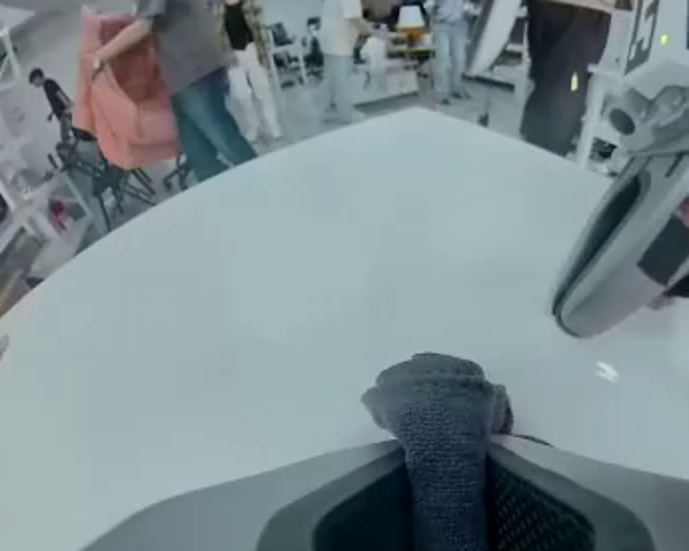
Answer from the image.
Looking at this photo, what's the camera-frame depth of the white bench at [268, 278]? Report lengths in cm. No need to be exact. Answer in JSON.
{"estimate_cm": 25}
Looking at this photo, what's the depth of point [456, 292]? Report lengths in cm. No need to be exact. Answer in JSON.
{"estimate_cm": 20}
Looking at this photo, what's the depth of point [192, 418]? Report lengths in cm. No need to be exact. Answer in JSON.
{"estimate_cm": 18}
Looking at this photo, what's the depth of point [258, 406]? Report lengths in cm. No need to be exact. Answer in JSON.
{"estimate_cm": 18}
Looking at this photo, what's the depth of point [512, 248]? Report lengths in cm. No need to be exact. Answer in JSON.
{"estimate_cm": 21}
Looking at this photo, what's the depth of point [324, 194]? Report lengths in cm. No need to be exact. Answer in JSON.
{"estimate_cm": 33}
